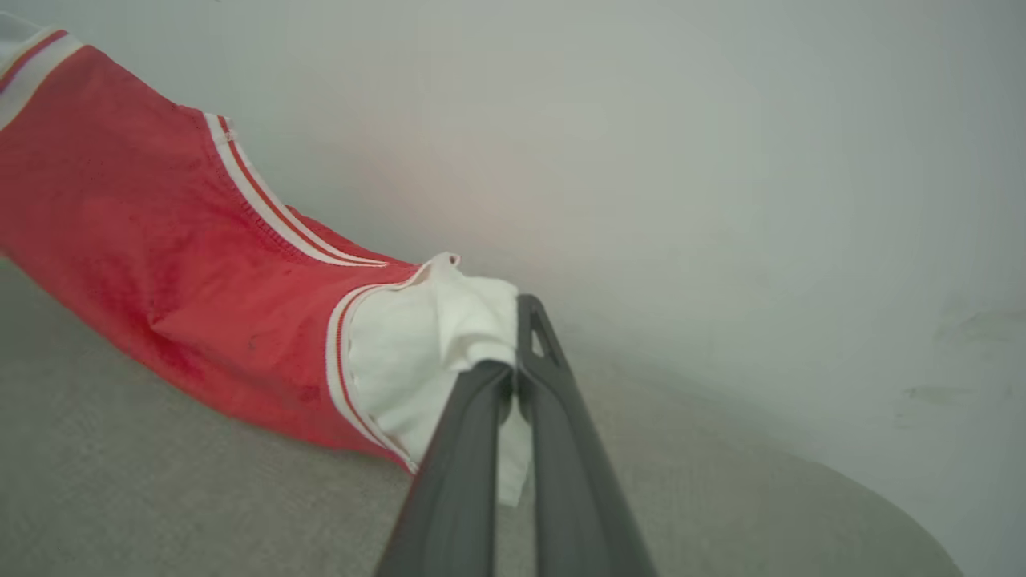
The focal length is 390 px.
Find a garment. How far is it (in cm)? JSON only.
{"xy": [212, 279], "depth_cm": 23.2}
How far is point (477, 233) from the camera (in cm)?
46.3
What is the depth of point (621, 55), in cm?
32.3
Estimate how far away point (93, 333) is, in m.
0.232
